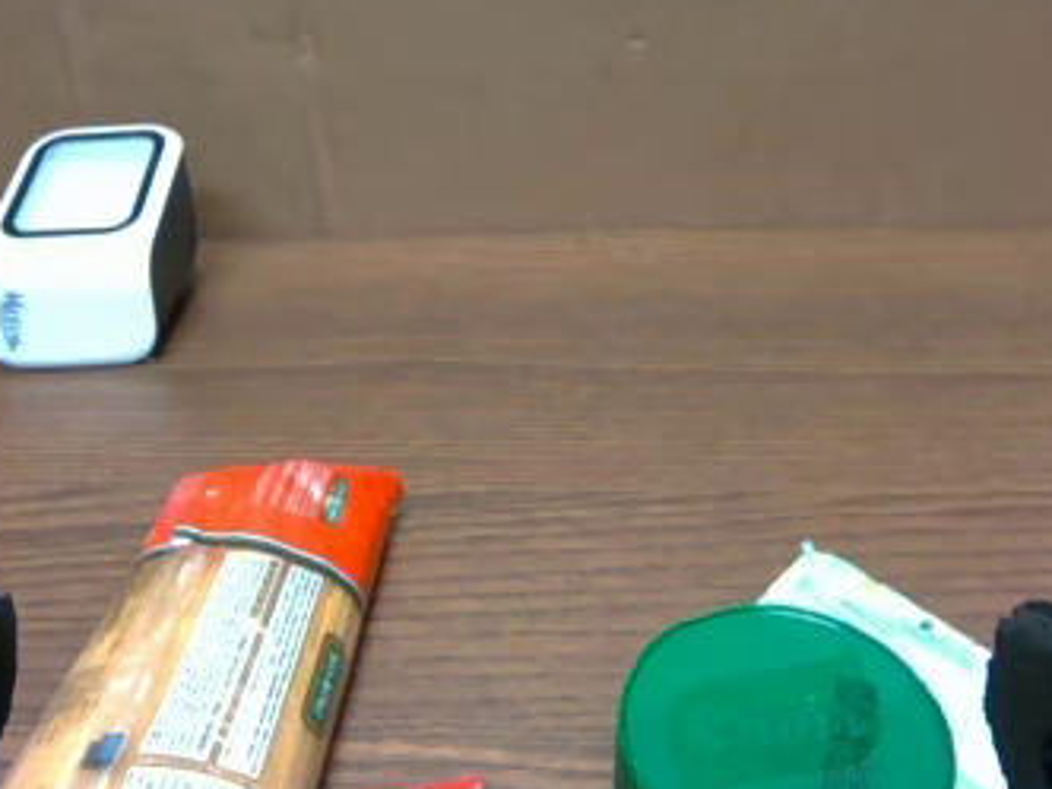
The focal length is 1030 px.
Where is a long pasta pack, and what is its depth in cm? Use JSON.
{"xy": [175, 755], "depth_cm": 26.1}
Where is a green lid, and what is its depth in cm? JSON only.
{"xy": [781, 724], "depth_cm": 19.8}
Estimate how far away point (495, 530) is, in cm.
38.7
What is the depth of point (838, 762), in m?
0.189
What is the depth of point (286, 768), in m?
0.270
